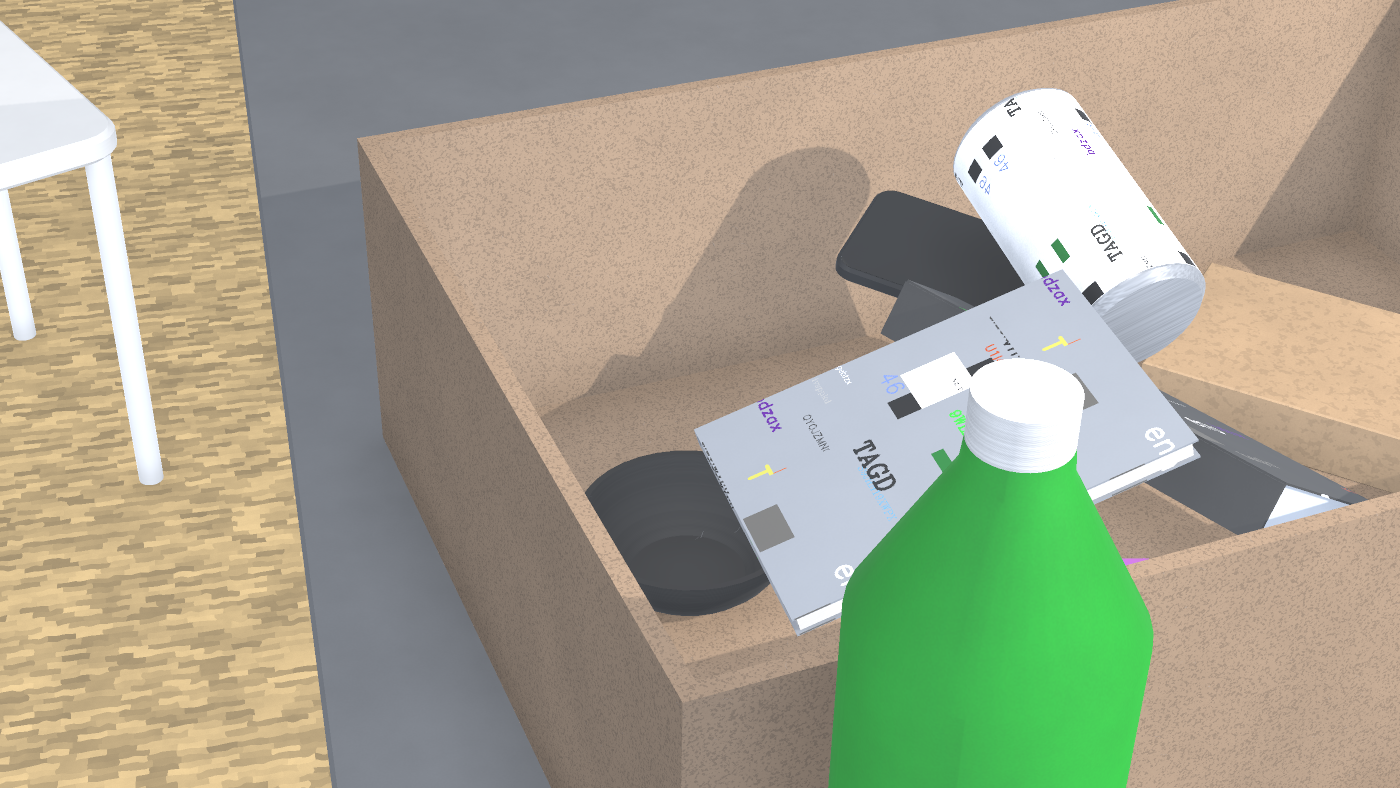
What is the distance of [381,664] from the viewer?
2.962 ft

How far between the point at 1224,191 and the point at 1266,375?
16.7cm

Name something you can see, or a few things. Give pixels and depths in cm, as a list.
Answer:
- bowl [678, 533]: 97.0 cm

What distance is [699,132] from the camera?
1006mm

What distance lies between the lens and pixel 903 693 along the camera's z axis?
556 mm

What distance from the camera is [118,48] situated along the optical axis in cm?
337.5

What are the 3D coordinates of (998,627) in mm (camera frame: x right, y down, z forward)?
(79, 62, 545)

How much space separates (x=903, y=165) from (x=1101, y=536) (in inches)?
20.96

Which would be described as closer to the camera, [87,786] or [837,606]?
[837,606]

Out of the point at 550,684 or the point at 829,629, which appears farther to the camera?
the point at 829,629

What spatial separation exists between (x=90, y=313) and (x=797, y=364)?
183.9 centimetres

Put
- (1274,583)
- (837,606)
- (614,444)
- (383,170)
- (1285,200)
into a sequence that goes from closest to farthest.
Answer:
(1274,583) < (837,606) < (383,170) < (614,444) < (1285,200)

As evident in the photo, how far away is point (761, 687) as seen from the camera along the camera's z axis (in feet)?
2.14

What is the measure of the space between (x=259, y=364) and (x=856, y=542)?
6.342ft

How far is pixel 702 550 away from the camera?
0.96m

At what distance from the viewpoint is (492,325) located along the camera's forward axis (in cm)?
102.1

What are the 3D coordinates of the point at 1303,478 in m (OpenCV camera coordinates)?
(0.256, 0.036, 0.870)

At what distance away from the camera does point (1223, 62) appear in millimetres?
1113
